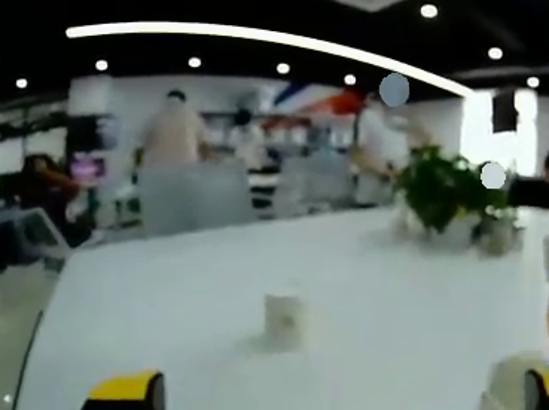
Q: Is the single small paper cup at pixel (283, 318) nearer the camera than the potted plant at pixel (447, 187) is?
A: Yes
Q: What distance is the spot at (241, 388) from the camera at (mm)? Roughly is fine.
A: Around 326 millimetres
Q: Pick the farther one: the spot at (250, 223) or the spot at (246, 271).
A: The spot at (250, 223)
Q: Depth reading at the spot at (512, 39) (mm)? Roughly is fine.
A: Around 2865 millimetres
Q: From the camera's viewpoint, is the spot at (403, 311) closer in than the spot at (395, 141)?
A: Yes
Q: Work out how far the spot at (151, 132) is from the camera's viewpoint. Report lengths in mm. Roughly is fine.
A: Around 2531 millimetres
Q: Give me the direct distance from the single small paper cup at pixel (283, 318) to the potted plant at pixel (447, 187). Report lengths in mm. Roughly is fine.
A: Around 601 millimetres
